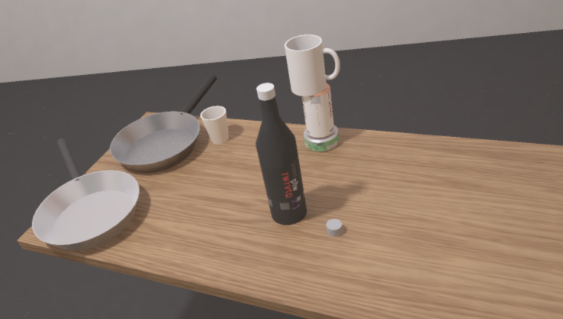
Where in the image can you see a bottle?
[279, 162]

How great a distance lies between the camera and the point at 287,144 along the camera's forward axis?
86.7cm

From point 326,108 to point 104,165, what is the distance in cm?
60.6

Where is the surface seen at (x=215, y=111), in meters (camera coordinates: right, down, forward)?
(-0.174, -0.127, 1.247)

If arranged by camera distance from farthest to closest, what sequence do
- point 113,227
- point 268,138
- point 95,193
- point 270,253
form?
1. point 95,193
2. point 113,227
3. point 270,253
4. point 268,138

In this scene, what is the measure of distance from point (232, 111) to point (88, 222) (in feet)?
6.049

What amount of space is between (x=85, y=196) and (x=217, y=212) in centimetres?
35.4

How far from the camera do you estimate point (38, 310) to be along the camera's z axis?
6.105 ft

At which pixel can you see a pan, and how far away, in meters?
(86, 207), 1.113 meters

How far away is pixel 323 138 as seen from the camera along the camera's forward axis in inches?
44.78

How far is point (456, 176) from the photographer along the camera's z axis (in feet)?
3.342

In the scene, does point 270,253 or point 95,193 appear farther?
point 95,193

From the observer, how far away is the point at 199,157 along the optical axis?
3.985 ft

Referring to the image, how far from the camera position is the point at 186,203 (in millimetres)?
1077

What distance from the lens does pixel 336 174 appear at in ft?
3.544

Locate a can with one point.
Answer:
[319, 114]

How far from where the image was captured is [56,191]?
3.661ft

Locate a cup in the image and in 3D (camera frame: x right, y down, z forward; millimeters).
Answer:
(216, 125), at (-166, -87, 1203)

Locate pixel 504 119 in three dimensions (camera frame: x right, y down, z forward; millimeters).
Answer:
(1108, -198, 2396)

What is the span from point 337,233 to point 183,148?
521 mm

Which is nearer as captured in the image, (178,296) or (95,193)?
(95,193)
